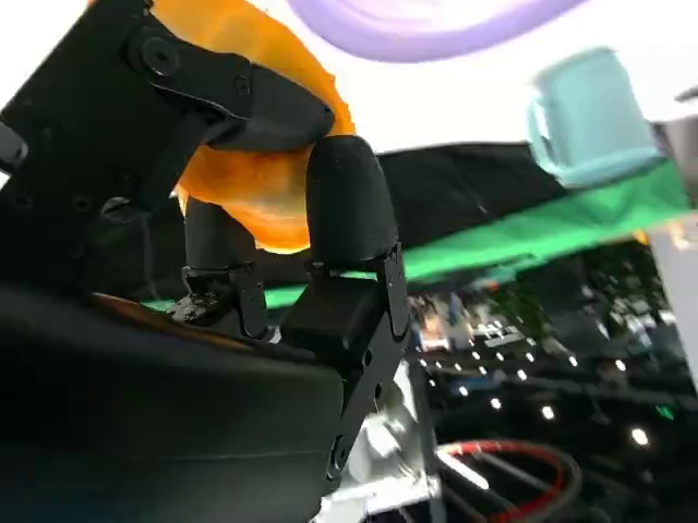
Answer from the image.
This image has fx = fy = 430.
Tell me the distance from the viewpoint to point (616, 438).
391.4 centimetres
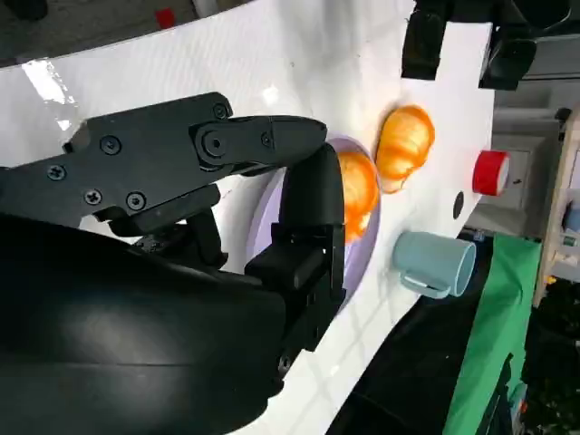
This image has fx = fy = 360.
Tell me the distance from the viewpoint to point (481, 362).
89.0 centimetres
